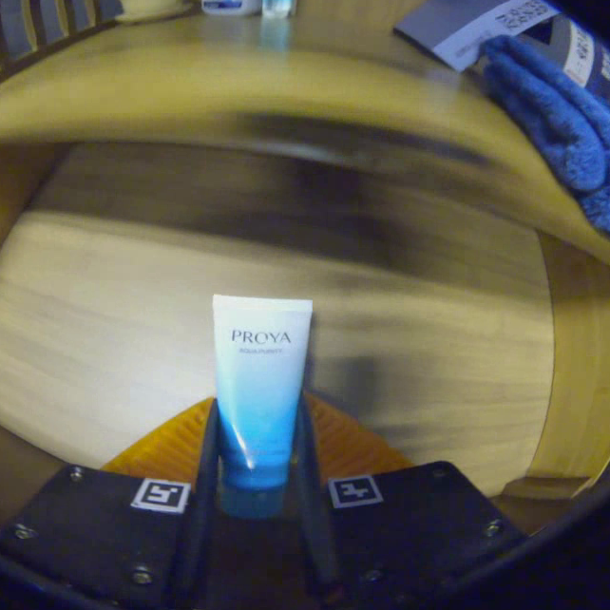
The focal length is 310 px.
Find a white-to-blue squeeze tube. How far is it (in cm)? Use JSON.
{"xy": [259, 378], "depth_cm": 12.3}
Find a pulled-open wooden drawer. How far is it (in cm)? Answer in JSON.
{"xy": [100, 311], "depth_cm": 17.7}
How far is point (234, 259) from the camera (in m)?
0.192
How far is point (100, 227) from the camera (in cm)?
19.9
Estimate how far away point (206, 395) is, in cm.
16.2
